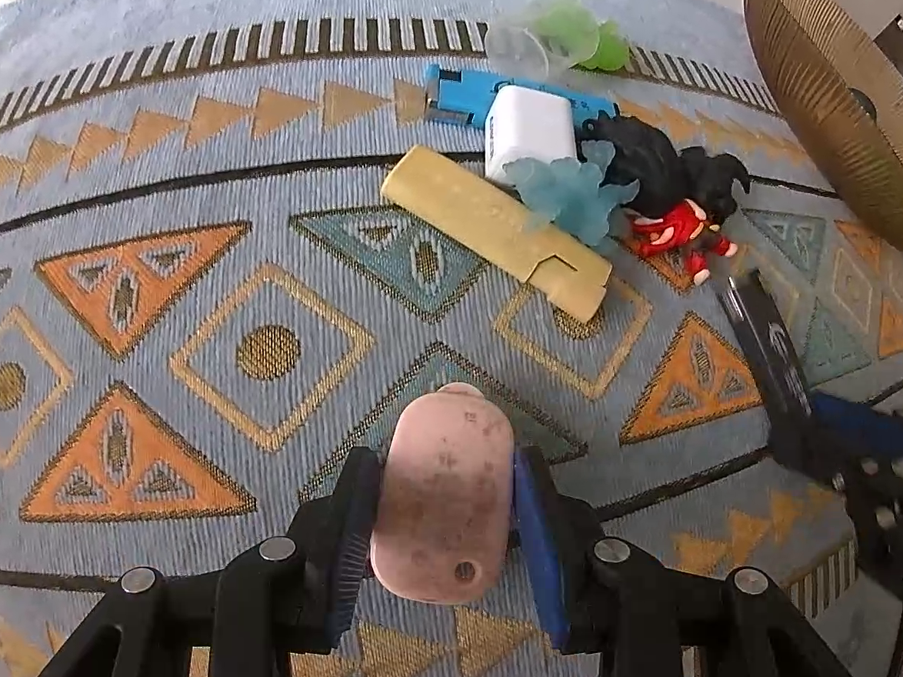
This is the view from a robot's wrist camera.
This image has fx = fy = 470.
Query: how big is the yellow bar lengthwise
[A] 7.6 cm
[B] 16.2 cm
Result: [A] 7.6 cm
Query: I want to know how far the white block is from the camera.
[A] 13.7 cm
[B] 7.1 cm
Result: [A] 13.7 cm
